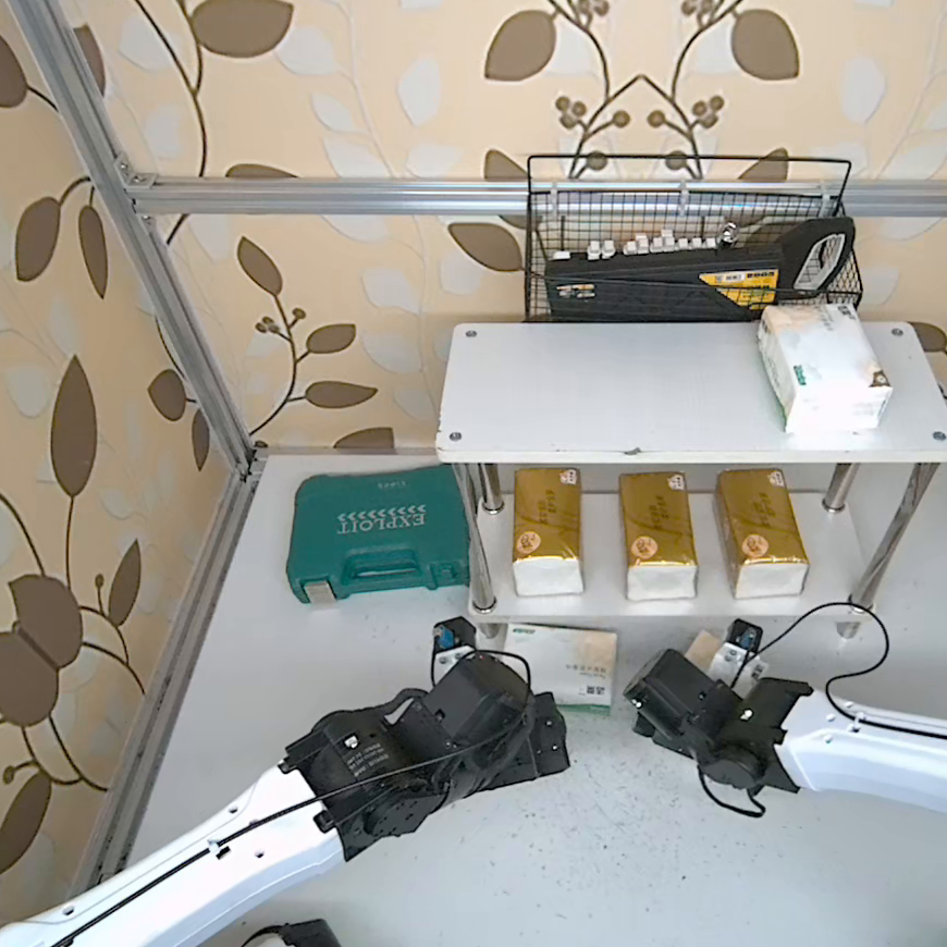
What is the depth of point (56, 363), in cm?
84.9
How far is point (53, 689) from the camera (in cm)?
85.3
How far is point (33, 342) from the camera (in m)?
0.812
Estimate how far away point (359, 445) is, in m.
1.253
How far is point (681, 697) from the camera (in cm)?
68.0
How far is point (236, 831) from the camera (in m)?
0.472
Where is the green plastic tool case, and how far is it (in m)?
(383, 529), 1.070 m
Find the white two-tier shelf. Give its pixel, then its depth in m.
(609, 402), 0.796 m
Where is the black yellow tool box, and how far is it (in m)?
(723, 272), 0.826 m
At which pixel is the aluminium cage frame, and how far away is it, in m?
(162, 211), 0.966 m
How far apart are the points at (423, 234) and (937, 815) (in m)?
0.835
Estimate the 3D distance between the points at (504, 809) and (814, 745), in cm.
42.6
